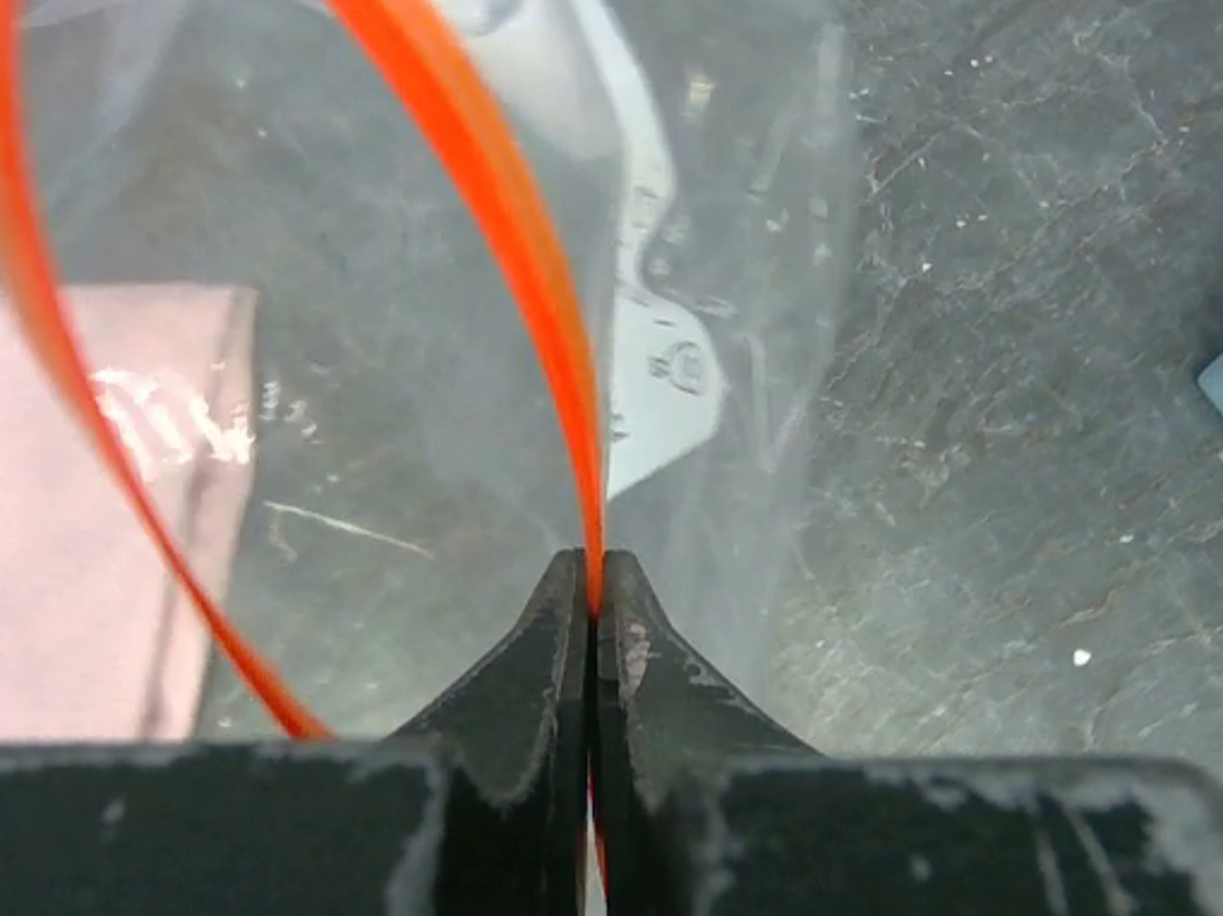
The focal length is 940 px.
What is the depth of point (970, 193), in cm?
41.4
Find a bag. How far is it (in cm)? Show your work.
Pixel: (171, 87)
Edges: (15, 304), (835, 304)
Size in the image = 835 - 15 = 820 px
Real size: about 33.0 cm
Distance from the camera = focal length * real size / size in the image = 940 * 33.0 / 820 = 37.8 cm
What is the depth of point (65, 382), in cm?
34.7
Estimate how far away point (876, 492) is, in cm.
39.3
